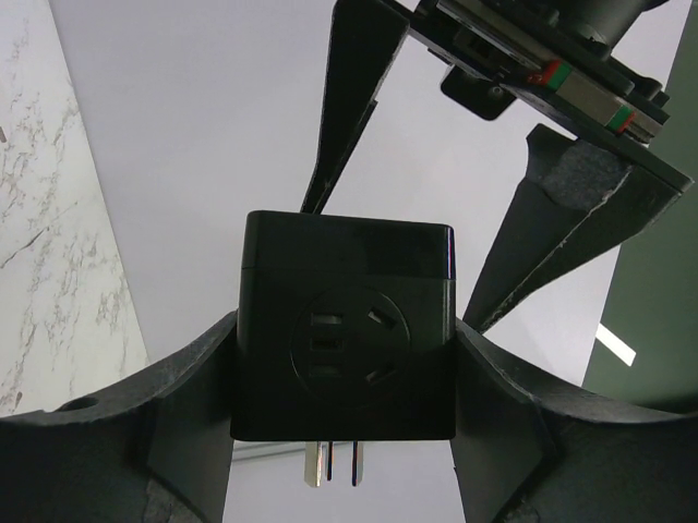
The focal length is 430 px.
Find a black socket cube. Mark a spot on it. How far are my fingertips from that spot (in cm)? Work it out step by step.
Where the fingertips would meet: at (341, 322), depth ~ 14.9 cm
Black socket cube: at (345, 359), depth ~ 11.0 cm
Forward = object depth - fingertip depth = 11.0 - 14.9 = -3.9 cm
Right of the fingertips ~ 0.1 cm
Down from the fingertips ~ 0.4 cm
Straight-line distance = sqrt(forward**2 + right**2 + down**2) = sqrt((-3.9)**2 + 0.1**2 + 0.4**2) = 3.9 cm
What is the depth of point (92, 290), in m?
0.56
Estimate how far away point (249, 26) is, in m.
0.57
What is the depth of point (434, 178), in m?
0.71
